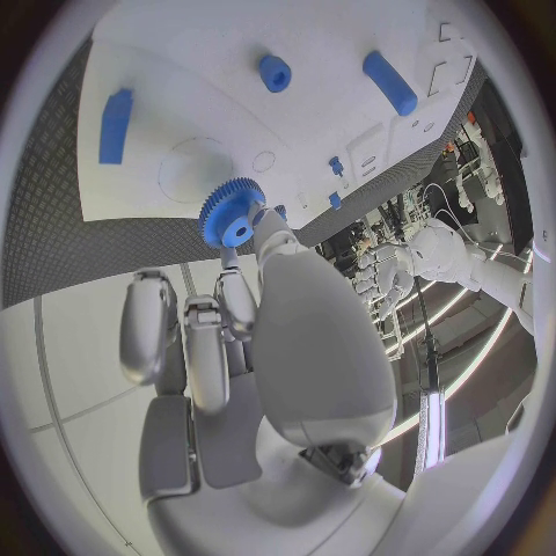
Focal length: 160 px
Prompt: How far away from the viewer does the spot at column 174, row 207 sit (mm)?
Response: I'd estimate 133 millimeters.

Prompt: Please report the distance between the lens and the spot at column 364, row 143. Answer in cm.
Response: It's roughly 14.6 centimeters from the lens.

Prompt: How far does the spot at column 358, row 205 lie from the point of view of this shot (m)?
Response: 0.430 meters.

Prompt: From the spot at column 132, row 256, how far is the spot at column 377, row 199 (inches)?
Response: Just about 25.7 inches.

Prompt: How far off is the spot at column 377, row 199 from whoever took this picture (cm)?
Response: I'd say 45.0 centimeters.

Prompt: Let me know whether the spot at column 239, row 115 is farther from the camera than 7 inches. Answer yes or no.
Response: No

